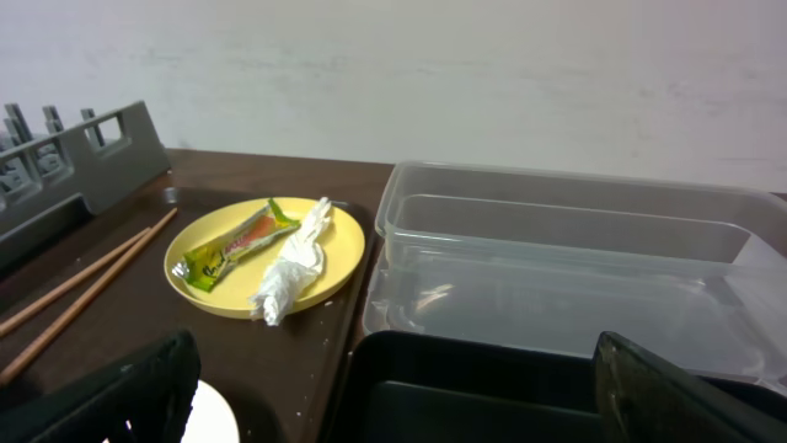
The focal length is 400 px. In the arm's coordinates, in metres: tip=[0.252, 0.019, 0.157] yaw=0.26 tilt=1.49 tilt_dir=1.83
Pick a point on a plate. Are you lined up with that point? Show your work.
Plate: at (225, 302)
Going straight down, the gripper lands: below the picture
Offset right in the picture ≈ -0.143 m
Offset up in the picture ≈ 0.195 m
Picture right, in the arm's axes = (cos(yaw), sin(yaw)) = (cos(0.26), sin(0.26)) = (0.966, 0.257)
Picture up, in the arm's axes = (-sin(yaw), cos(yaw)) = (-0.257, 0.966)
Move = offset right × picture right + offset up × picture up = -0.143 × (0.966, 0.257) + 0.195 × (-0.257, 0.966) = (-0.188, 0.152) m
Goal = tip + move = (0.252, 0.019) + (-0.188, 0.152) = (0.064, 0.171) m
Distance to move = √((-0.188)² + 0.152²) = 0.242 m
Lined up (within 0.02 m)? 0.242 ≥ 0.02, so no
